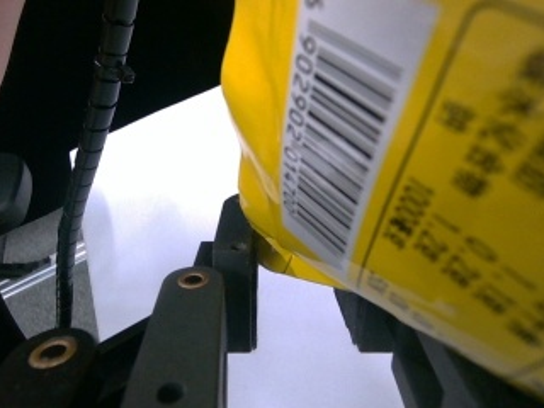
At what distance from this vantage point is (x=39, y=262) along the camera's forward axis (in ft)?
3.888

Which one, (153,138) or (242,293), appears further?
(153,138)

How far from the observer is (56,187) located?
113.5cm

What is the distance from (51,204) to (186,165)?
3.410 feet

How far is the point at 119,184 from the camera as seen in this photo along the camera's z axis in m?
0.347

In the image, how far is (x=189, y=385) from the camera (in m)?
0.051

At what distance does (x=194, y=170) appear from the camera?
33.9 cm

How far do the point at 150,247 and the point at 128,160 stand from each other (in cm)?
12.6

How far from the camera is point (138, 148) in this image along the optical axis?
0.381 meters

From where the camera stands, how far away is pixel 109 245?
0.295 m

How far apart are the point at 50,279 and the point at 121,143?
0.968 m

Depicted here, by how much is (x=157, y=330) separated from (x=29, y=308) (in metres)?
1.269

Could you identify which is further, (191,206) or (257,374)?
(191,206)

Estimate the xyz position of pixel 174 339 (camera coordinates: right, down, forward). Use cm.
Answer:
(-1.6, 2.2, 6.0)

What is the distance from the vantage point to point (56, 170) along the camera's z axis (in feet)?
3.585

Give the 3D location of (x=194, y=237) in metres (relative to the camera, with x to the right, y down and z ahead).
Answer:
(-0.060, 0.026, 0.283)

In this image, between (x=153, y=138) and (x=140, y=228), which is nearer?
(x=140, y=228)

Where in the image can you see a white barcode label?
[347, 128]
